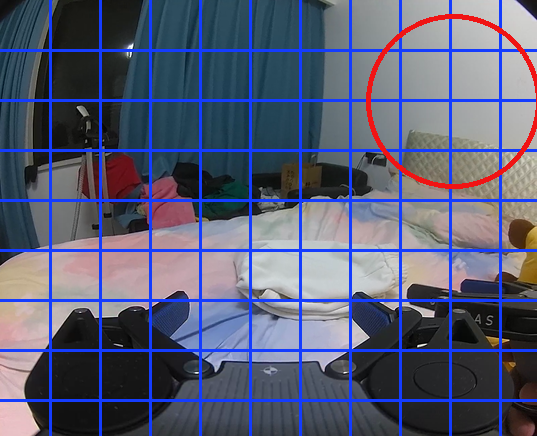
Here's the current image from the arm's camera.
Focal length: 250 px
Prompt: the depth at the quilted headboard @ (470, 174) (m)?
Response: 1.07 metres

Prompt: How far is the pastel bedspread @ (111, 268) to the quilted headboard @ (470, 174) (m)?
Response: 1.67 metres

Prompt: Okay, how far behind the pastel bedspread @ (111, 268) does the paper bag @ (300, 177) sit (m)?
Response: 1.34 metres

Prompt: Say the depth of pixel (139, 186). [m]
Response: 1.50 metres

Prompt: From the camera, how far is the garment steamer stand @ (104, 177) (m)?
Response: 1.23 metres

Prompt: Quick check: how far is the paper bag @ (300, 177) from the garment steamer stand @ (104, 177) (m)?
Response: 1.35 metres

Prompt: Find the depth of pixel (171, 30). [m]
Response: 1.38 metres

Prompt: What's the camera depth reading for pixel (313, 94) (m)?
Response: 2.11 metres

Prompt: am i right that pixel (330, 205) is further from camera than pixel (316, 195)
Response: No

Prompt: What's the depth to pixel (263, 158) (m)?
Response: 2.10 metres

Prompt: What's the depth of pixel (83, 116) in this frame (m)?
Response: 0.96 metres

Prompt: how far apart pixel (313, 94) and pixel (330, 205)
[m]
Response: 1.56 metres

